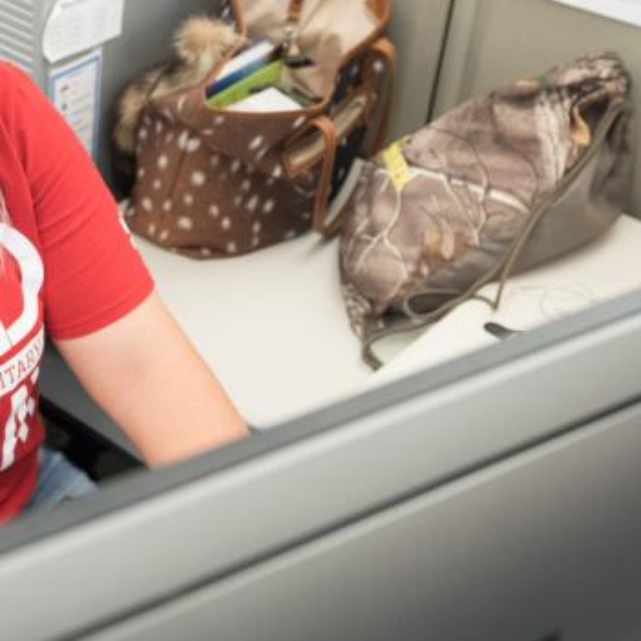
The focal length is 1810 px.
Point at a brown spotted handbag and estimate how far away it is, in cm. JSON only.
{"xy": [263, 112], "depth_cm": 186.4}
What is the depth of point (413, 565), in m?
0.93
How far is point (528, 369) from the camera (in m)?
0.93
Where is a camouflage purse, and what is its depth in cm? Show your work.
Position in the image: (484, 194)
Edges: (346, 296), (627, 92)
Size in the image = √((627 − 346)² + (296 − 92)²) = 347 px
True size ≈ 35.2 cm
Distance = focal length × true size / size in the image = 1810 × 35.2 / 347 = 183.6 cm
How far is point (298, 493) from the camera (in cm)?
89.0
